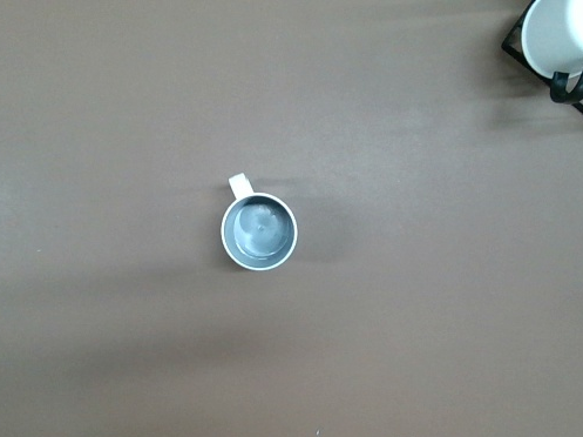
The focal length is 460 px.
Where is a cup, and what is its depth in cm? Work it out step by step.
Pixel: (259, 228)
Edges: (253, 270), (265, 194)
Size in the image = sqrt((265 - 253)**2 + (270 - 194)**2) = 77 px
True size ~ 9.0 cm
Distance from the camera = focal length * true size / size in the image = 460 * 9.0 / 77 = 53.8 cm
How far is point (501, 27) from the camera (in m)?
0.542
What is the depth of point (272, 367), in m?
0.609
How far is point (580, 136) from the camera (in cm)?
56.7
